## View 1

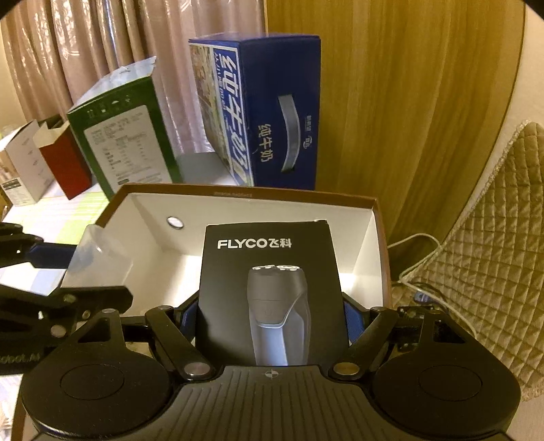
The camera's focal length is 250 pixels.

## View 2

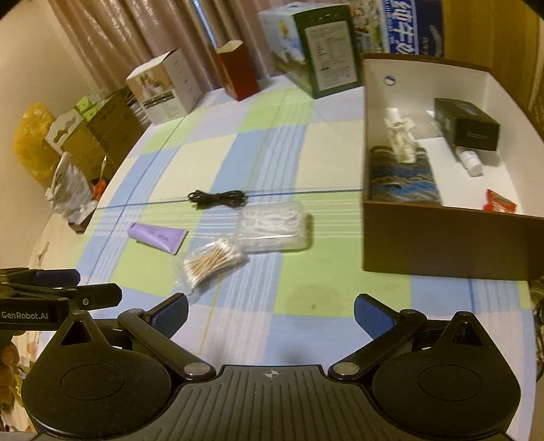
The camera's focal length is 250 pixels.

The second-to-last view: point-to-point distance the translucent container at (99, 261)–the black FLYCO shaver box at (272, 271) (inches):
4.1
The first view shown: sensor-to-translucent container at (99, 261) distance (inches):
5.0
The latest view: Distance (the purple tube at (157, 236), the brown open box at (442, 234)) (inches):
14.5
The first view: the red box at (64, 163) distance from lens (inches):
14.4
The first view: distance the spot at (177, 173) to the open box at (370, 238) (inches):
11.3
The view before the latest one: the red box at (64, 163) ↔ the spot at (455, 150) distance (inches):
31.5
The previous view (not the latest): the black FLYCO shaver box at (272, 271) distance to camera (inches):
4.7
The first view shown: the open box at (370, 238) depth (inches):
7.7
